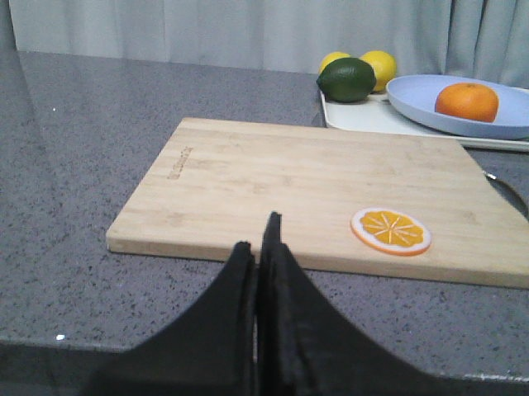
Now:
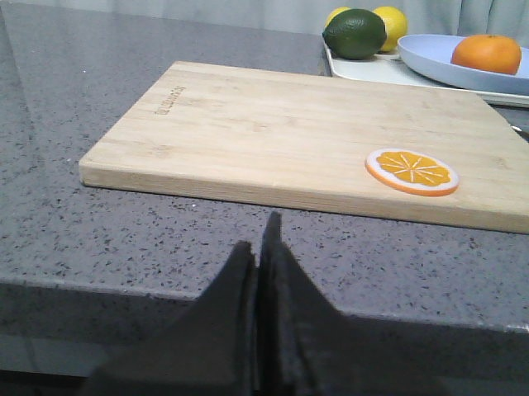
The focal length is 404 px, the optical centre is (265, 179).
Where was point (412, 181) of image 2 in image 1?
[390, 242]
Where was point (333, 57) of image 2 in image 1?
[327, 101]
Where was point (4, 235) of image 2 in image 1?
[49, 303]
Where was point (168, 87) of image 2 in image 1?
[178, 148]
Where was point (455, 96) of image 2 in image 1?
[436, 144]
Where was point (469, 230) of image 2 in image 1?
[441, 284]
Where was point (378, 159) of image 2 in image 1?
[361, 220]
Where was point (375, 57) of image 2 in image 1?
[367, 98]
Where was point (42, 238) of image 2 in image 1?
[80, 305]
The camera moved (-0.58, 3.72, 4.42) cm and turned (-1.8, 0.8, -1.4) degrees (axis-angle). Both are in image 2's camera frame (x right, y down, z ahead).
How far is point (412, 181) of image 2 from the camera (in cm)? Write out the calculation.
Match in image 1: (390, 242)
Lens distortion: small
Corrected for the turn = (390, 242) rotated by (1.8, -0.8, 1.4) degrees = (382, 232)
Disparity in y = 232 - 181 = 51 px
Pixels from centre = 232 - 179 = 53 px
Depth = (focal length * move down - pixels from centre * move ahead) / disparity = (404 * 3.72 - 53 * 4.42) / 51 = (1502.88 - 234.26) / 51 = 1268.62 / 51 = 24.9 cm
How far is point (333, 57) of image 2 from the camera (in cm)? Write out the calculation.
Match in image 1: (327, 101)
Lens distortion: small
Corrected for the turn = (327, 101) rotated by (1.8, -0.8, 1.4) degrees = (324, 89)
Disparity in y = 89 - 57 = 32 px
Pixels from centre = 89 - 179 = -90 px
Depth = (focal length * move down - pixels from centre * move ahead) / disparity = (404 * 3.72 - (-90) * 4.42) / 32 = (1502.88 - (-397.8)) / 32 = 1900.68 / 32 = 59.4 cm
